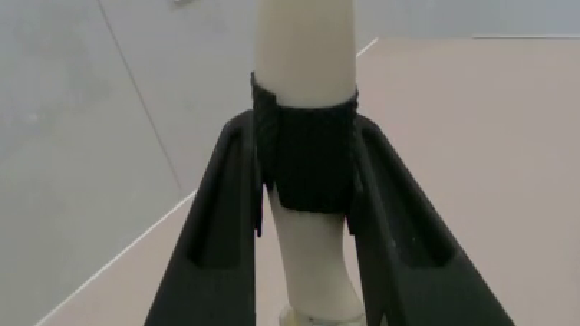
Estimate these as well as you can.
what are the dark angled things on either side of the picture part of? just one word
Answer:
gripper
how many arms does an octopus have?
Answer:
eight arms
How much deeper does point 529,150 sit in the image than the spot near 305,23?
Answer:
59.0 cm
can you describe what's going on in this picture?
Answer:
two dark gripper fingers come in from the bottom and close around a pale, off-white object with a black band around its middle. behind it there's a plain grey area on the left and a plain pinkish-beige one on the right, with a thin white line between them.
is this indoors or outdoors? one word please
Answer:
indoors
